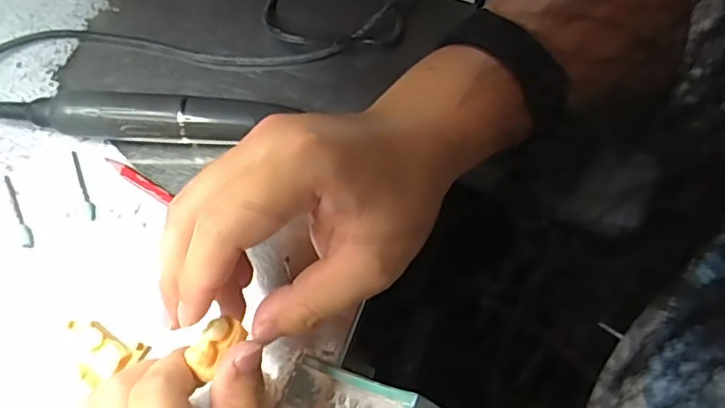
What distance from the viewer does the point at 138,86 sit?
1.204ft

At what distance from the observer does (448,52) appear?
0.976ft

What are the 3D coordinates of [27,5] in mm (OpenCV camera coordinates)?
(-225, -133, 396)

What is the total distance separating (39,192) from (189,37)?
131mm

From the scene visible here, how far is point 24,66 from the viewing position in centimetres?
37.6

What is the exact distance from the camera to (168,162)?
1.137 ft

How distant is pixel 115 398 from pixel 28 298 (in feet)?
0.451

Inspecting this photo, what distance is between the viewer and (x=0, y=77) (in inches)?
14.70

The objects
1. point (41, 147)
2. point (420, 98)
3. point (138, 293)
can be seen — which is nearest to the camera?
point (420, 98)

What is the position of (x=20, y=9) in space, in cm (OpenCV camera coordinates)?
(-22.9, -13.0, 39.5)

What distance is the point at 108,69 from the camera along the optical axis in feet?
1.228

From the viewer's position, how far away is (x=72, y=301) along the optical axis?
0.321 metres

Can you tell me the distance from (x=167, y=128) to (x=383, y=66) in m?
0.135

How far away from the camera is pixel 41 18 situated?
0.393m

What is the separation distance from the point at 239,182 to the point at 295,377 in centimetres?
12.1

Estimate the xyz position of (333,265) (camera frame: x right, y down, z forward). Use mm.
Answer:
(-11, 25, 237)

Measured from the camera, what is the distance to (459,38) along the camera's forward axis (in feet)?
1.008

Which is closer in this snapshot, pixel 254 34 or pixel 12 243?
pixel 12 243

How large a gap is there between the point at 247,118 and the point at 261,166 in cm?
12.4

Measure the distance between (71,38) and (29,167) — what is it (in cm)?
9.1

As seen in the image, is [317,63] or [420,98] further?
[317,63]

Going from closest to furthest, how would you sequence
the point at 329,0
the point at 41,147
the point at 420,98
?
the point at 420,98 → the point at 41,147 → the point at 329,0

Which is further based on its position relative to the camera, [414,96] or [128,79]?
[128,79]
